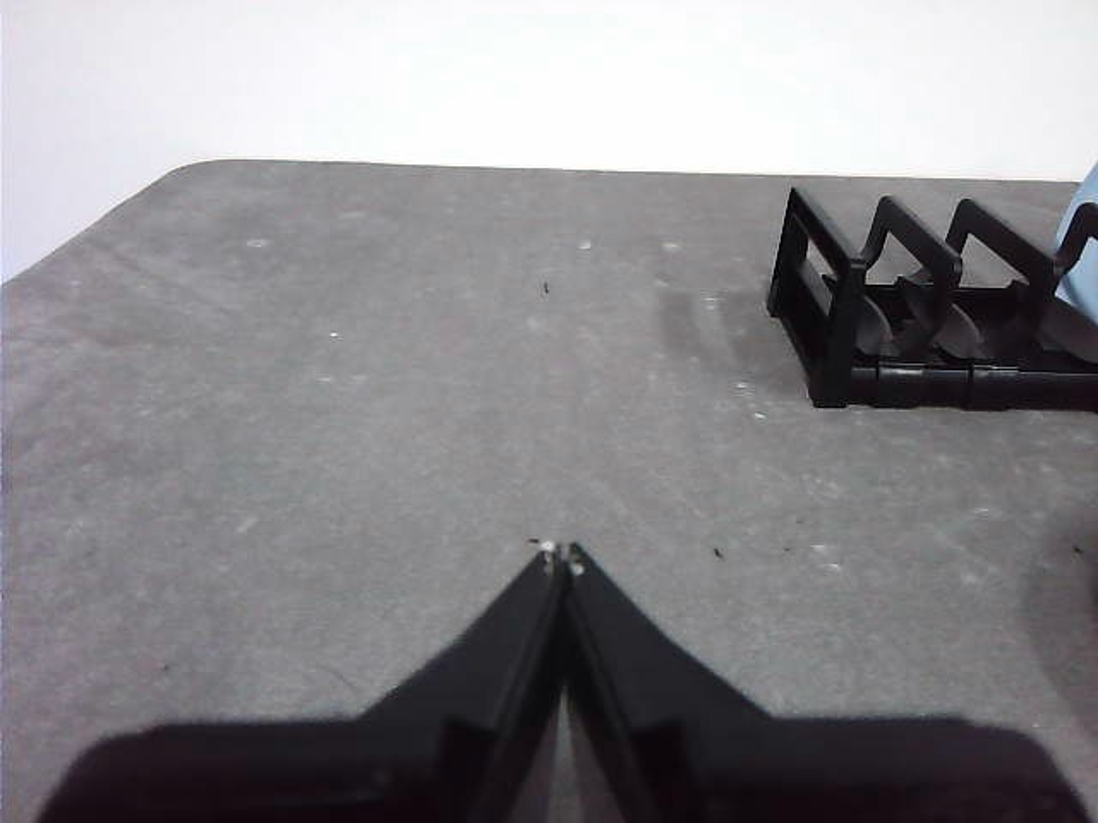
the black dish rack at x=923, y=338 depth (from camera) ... 40 cm
